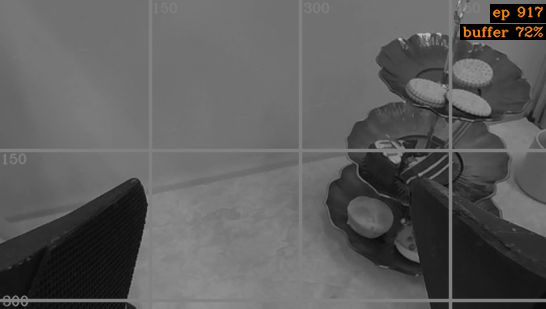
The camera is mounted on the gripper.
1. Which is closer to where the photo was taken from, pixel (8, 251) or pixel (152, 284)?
pixel (8, 251)
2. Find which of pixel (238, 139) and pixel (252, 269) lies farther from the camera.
pixel (238, 139)
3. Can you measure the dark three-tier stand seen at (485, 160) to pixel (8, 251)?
58.2cm
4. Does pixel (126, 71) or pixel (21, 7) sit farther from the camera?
pixel (126, 71)
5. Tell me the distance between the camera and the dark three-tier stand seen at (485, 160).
57.6cm
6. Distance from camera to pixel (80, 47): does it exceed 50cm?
yes
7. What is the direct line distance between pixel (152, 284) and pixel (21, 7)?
38.2cm
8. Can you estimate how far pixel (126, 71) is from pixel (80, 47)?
6.8cm
